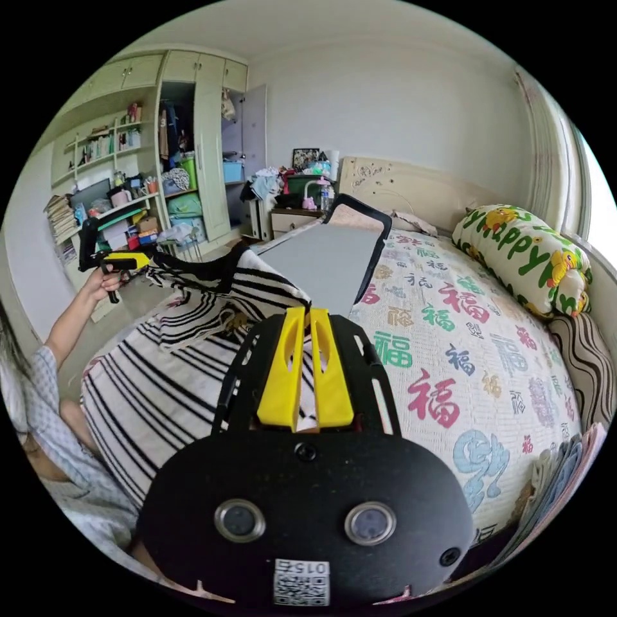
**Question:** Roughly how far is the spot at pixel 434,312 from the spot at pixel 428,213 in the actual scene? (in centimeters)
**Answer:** My estimate is 156 centimetres.

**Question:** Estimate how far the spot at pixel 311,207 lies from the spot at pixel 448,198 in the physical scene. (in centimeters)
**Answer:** It's about 138 centimetres.

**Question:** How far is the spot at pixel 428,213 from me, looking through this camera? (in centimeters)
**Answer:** Roughly 139 centimetres.

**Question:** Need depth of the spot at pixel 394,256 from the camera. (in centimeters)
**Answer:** Looks like 82 centimetres.

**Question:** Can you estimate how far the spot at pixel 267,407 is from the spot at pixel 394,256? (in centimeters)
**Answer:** Just about 93 centimetres.

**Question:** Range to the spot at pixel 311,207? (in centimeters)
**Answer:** 160 centimetres or so.

